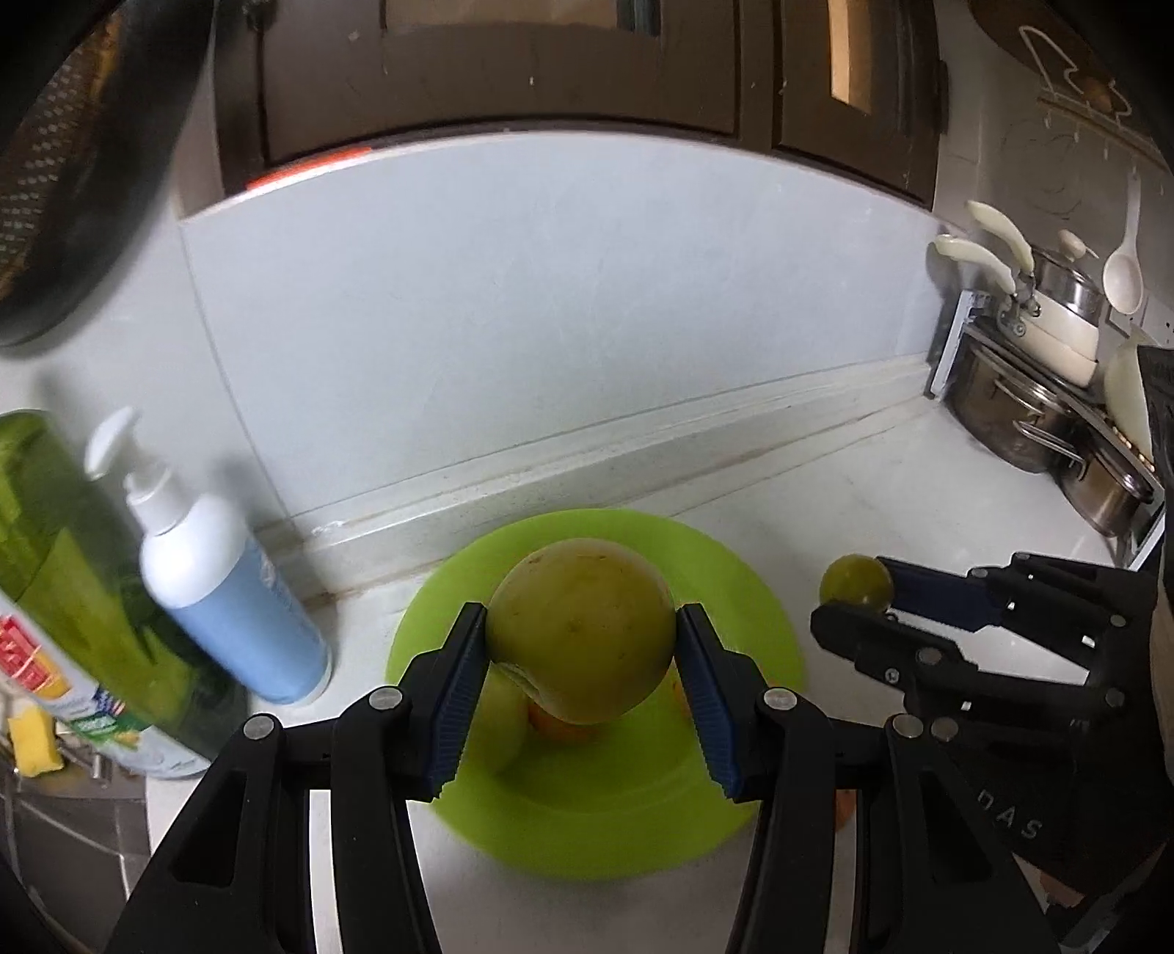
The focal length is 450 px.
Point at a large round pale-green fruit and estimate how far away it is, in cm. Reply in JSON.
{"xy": [580, 627], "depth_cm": 9.4}
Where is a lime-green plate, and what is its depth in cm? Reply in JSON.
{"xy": [625, 803], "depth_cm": 17.2}
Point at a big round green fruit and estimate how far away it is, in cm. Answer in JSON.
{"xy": [499, 723], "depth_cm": 17.1}
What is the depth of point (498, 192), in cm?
18.0
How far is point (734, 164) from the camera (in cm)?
21.2
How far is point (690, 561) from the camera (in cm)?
27.0
